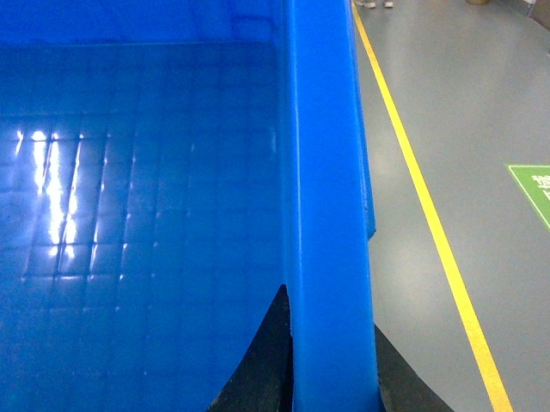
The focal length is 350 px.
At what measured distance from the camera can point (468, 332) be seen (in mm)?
1194

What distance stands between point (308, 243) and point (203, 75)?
0.799ft

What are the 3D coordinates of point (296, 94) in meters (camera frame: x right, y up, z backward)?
(0.003, 0.028, -0.080)

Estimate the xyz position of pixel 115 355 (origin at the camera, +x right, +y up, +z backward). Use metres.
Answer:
(-0.105, -0.090, -0.214)

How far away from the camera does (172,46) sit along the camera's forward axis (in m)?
0.280

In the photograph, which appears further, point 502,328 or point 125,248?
point 502,328

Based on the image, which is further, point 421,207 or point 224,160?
point 421,207

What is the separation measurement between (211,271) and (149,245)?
48 mm

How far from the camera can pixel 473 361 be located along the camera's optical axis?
114.2 centimetres

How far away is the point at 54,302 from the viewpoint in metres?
0.225

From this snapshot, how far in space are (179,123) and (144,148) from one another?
0.106 ft

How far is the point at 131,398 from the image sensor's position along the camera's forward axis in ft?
0.675

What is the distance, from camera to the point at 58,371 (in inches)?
8.35

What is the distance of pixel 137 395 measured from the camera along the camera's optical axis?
0.206m

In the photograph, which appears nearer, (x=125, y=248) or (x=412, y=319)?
(x=125, y=248)

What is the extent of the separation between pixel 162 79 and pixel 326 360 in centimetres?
27.0

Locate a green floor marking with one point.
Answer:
(533, 190)

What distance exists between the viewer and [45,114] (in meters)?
0.269
